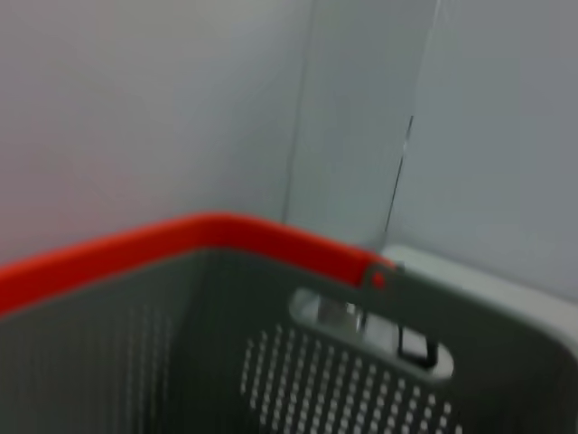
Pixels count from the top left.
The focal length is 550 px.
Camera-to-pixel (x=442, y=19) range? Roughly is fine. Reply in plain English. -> From the viewpoint of this photo, pixel (x=442, y=19) is 0.80 meters away.
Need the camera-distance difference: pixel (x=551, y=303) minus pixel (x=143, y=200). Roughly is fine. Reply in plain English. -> Relative to pixel (x=143, y=200), pixel (x=551, y=303) is further back by 0.40 meters.
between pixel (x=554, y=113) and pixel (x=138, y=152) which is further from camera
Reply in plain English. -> In terms of distance to the camera, between pixel (x=554, y=113) and pixel (x=138, y=152) the larger belongs to pixel (x=554, y=113).
